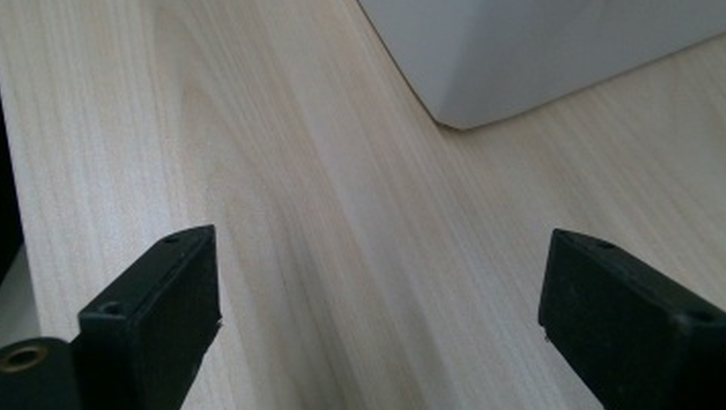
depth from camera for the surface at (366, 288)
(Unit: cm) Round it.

15 cm

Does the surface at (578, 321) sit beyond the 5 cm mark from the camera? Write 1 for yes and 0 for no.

1

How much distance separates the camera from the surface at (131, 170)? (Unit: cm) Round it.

15 cm

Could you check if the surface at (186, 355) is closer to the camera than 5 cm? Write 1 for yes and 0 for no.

0

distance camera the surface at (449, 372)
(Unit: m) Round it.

0.14 m

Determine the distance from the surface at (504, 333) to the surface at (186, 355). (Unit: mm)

103 mm

